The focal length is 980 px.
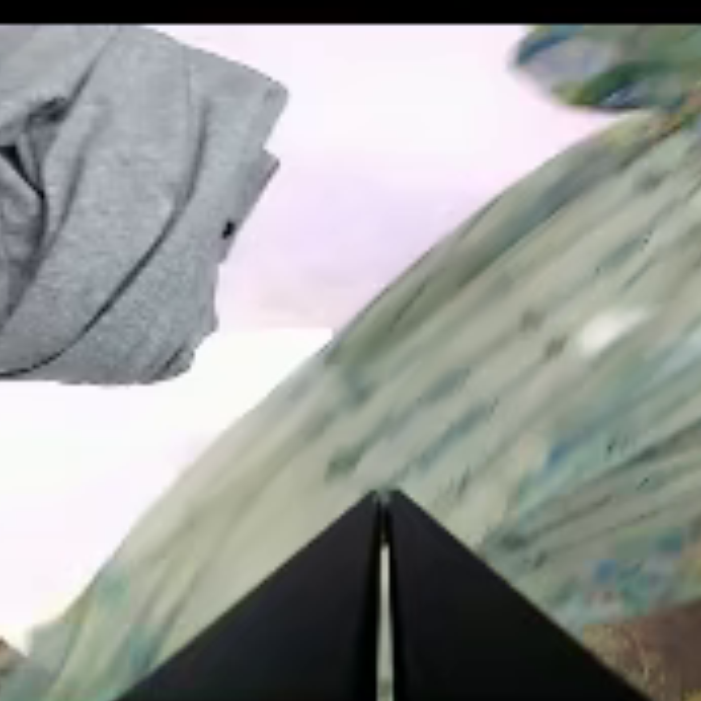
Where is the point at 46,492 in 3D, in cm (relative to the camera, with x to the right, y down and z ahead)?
(-19.0, 8.9, 60.8)

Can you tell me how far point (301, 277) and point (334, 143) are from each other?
129 mm

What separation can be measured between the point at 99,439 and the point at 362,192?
306 mm

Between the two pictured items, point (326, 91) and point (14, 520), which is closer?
point (14, 520)

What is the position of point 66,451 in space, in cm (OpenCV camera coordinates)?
(-18.1, 6.5, 62.2)

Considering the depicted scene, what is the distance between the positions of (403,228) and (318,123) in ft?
0.365

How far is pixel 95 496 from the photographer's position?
2.034ft

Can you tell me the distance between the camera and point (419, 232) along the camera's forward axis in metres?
0.810

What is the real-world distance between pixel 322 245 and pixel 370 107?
0.147m

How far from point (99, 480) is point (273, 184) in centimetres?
27.6

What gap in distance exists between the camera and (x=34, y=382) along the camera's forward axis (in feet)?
2.069

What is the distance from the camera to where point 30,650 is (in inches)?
22.29

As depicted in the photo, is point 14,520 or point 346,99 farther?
point 346,99

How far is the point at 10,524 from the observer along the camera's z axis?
1.940 ft

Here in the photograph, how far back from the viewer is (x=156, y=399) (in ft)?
2.169

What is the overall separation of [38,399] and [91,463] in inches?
2.11

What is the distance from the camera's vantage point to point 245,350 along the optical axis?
708mm

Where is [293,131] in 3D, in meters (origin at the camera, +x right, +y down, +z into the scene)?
(-0.046, -0.177, 0.794)

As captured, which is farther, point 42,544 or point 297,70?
point 297,70

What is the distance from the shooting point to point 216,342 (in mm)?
700

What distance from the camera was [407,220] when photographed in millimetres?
810
